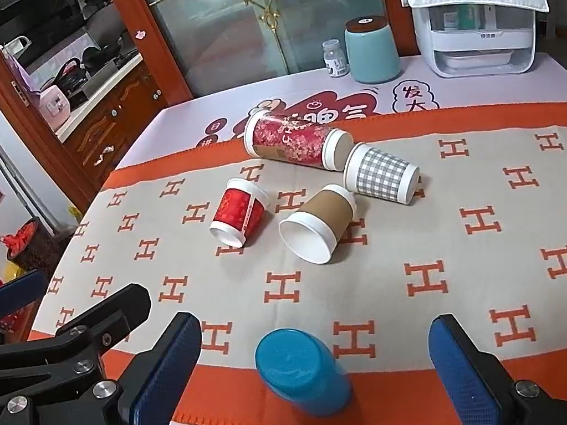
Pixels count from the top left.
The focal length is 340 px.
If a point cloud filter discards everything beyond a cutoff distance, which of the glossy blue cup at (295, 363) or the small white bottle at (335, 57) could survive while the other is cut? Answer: the glossy blue cup
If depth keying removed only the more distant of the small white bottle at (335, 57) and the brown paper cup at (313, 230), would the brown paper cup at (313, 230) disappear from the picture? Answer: no
